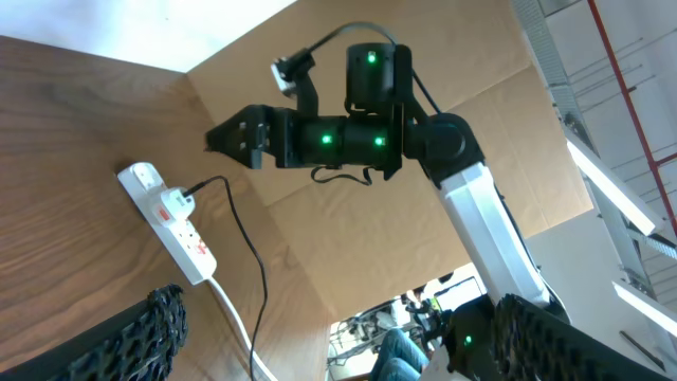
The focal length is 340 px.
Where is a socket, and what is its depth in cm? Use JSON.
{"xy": [140, 178], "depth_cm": 49.8}
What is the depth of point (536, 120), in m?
0.84
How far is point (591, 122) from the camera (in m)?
2.61
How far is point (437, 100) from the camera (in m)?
0.84
